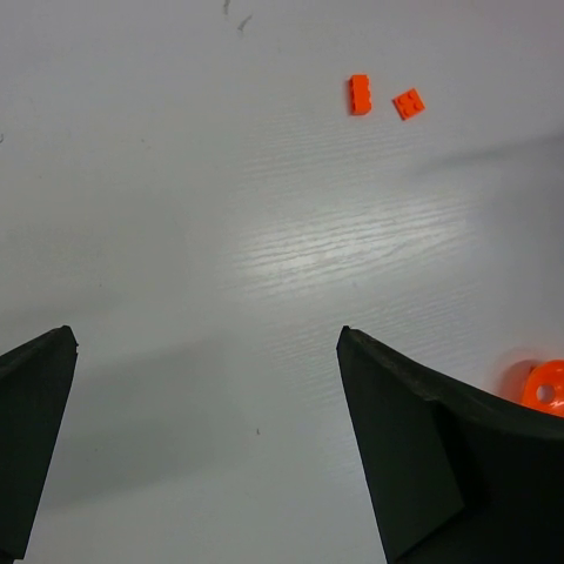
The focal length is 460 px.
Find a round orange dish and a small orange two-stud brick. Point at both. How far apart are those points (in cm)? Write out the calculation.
Round orange dish: at (558, 388), depth ≈ 29.4 cm
Small orange two-stud brick: at (357, 87), depth ≈ 29.5 cm
Difference across the image ≈ 23.3 cm
Depth difference = 29.5 - 29.4 = 0.1 cm
Distance = √(difference across the image² + depth difference²) = √(23.3² + 0.1²) = 23.3 cm
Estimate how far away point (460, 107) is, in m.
0.306
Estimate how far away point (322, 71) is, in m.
0.298
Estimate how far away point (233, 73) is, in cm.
29.3
